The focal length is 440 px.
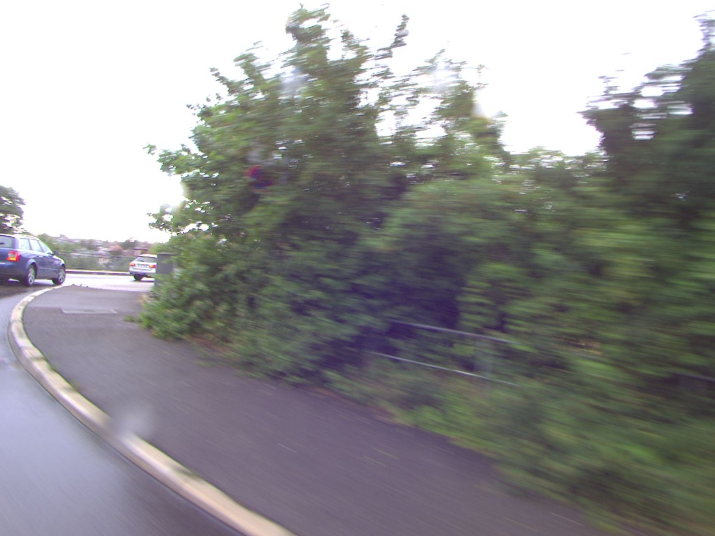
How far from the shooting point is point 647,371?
149 inches

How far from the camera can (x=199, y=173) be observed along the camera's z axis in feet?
29.0

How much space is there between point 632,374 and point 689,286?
2.89 ft

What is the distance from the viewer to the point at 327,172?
5.40m

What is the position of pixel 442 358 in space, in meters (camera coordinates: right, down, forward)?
(1.05, 1.07, 5.37)

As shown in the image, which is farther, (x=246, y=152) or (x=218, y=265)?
(x=218, y=265)

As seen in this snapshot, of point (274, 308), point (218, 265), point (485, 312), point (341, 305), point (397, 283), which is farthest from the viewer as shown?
point (218, 265)

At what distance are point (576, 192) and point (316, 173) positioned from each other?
3007 mm

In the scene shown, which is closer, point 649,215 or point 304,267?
point 649,215

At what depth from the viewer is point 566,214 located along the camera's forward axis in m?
4.23

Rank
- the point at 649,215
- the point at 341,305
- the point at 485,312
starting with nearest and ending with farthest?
the point at 649,215 → the point at 485,312 → the point at 341,305

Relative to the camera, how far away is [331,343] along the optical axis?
18.2ft

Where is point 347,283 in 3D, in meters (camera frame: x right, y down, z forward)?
(-0.13, 0.20, 5.67)

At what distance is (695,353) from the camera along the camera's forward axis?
4.02 m

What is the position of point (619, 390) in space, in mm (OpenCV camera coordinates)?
(2299, 1033, 3742)

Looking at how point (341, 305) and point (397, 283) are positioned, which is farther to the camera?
point (397, 283)

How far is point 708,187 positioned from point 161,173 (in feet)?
25.6

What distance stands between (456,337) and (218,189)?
4.47 metres

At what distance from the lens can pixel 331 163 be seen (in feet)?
19.1

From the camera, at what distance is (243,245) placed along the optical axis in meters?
9.13

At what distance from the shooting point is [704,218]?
4052 millimetres

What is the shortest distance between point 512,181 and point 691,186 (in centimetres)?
160

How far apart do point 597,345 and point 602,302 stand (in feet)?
1.76
